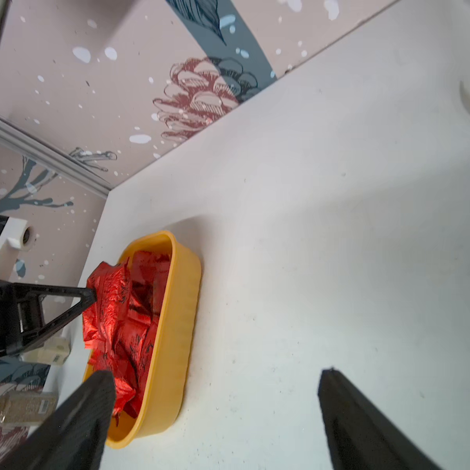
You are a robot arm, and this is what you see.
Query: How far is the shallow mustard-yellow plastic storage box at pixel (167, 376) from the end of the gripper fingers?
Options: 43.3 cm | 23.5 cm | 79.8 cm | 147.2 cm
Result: 23.5 cm
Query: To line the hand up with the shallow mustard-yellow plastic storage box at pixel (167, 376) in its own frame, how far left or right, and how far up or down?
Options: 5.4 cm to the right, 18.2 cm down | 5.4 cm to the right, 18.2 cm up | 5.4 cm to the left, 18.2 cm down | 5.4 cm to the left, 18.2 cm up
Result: 5.4 cm to the left, 18.2 cm down
